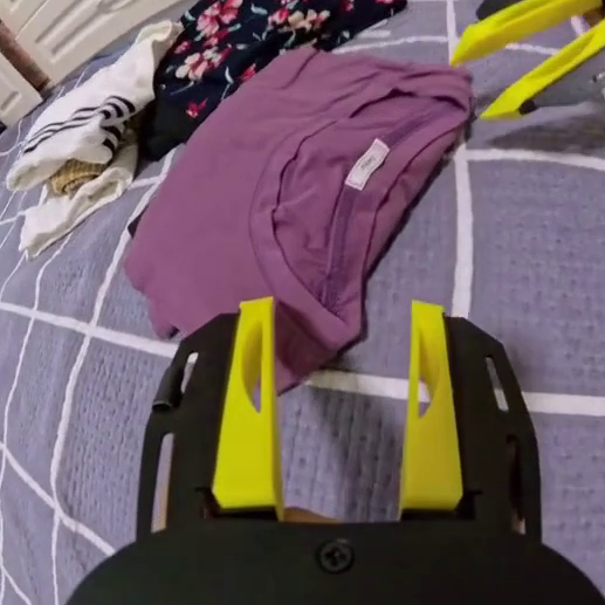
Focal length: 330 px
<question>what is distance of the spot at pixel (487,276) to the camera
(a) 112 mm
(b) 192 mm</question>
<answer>(b)</answer>
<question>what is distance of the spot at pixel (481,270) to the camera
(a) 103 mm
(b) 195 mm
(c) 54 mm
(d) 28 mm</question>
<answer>(b)</answer>
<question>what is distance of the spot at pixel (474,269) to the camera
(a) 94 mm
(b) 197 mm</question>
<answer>(b)</answer>
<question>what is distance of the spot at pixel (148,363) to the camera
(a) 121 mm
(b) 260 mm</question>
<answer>(b)</answer>
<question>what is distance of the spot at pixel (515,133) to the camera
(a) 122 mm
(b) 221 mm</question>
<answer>(b)</answer>
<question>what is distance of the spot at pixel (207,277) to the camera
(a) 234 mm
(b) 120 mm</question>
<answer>(a)</answer>
